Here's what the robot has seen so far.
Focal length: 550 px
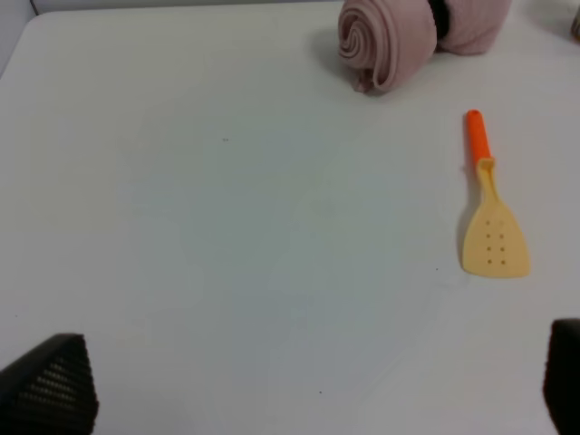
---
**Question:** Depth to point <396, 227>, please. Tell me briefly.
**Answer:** It's roughly 0.434 metres from the lens.

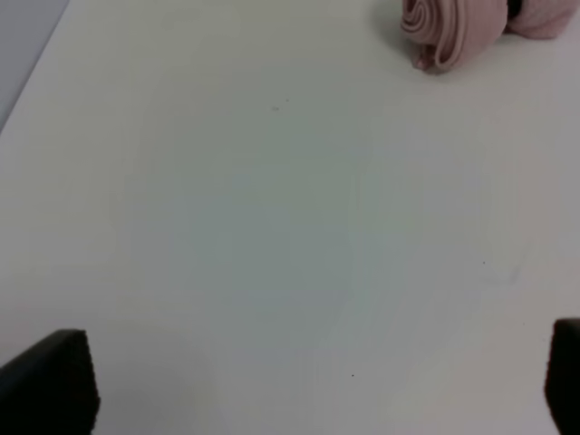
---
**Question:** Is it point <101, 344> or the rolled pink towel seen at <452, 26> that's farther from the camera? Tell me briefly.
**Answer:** The rolled pink towel seen at <452, 26> is more distant.

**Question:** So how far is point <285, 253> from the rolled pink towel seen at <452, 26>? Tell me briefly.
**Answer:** About 0.223 metres.

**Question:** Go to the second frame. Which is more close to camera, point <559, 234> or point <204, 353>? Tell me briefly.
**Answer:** I'd say point <204, 353>.

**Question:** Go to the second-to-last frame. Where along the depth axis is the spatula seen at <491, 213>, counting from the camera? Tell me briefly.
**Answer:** It's roughly 0.435 metres from the lens.

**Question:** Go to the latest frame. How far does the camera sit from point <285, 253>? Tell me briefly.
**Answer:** I'd say 0.400 metres.

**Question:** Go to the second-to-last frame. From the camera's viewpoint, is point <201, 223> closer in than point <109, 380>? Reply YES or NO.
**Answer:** NO

